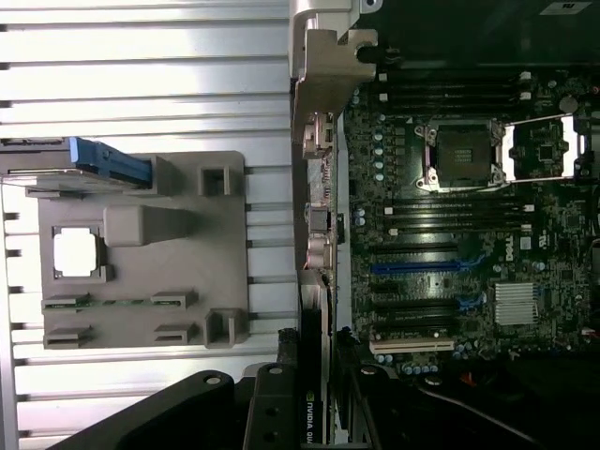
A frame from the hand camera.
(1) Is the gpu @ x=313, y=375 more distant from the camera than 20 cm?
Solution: no
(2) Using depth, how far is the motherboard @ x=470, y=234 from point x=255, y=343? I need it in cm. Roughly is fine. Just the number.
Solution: 26
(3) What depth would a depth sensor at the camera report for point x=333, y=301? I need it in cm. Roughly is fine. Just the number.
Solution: 14
